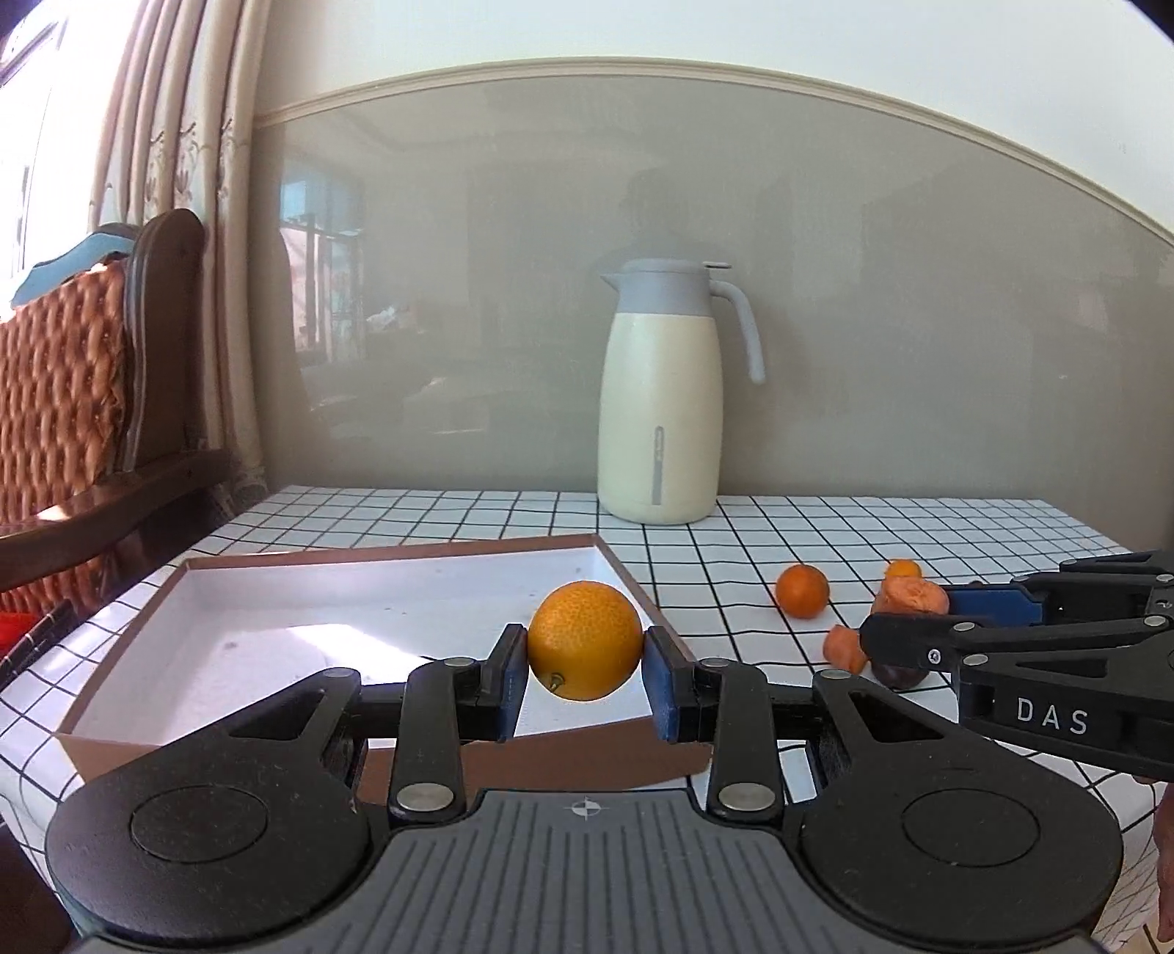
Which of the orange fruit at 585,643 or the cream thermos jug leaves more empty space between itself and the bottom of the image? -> the cream thermos jug
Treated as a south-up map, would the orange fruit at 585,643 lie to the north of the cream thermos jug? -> yes
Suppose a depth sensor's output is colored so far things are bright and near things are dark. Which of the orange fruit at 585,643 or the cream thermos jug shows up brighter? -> the cream thermos jug
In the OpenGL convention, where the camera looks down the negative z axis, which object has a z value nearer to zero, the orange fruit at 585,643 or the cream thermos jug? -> the orange fruit
